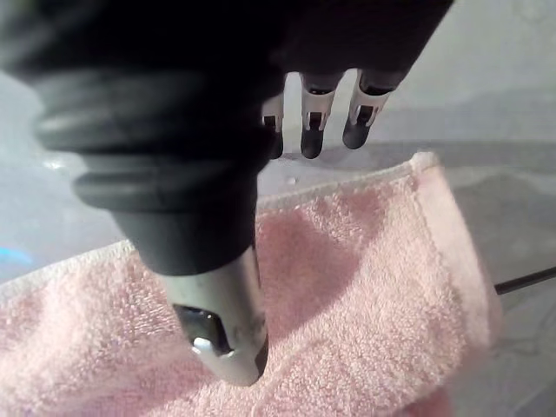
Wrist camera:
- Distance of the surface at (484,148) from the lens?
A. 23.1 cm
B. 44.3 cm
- A
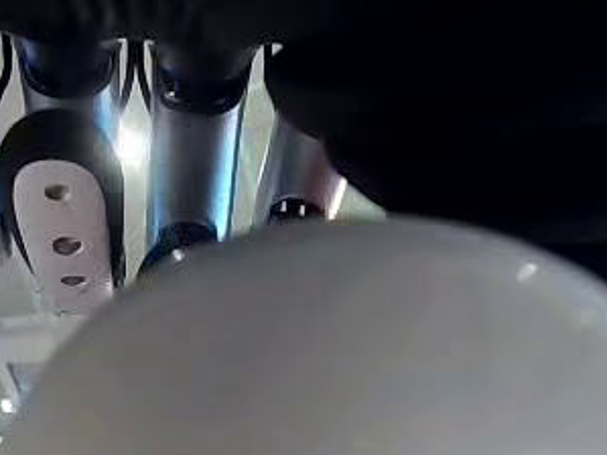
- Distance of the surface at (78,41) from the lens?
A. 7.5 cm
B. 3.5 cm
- A
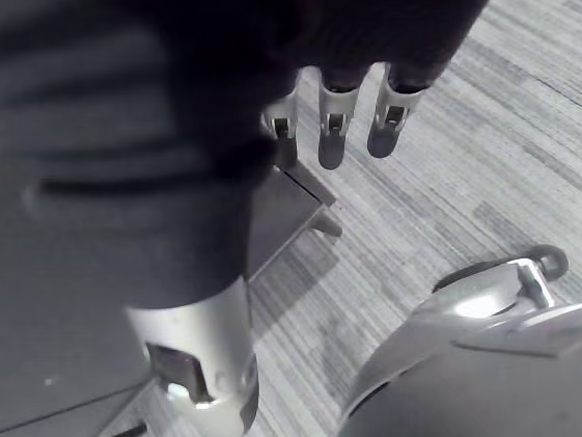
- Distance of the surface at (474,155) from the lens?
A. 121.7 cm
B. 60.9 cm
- B
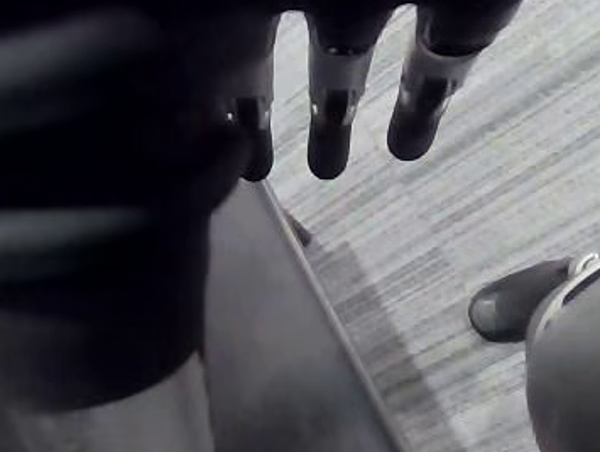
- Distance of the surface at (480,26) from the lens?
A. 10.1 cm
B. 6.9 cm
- A
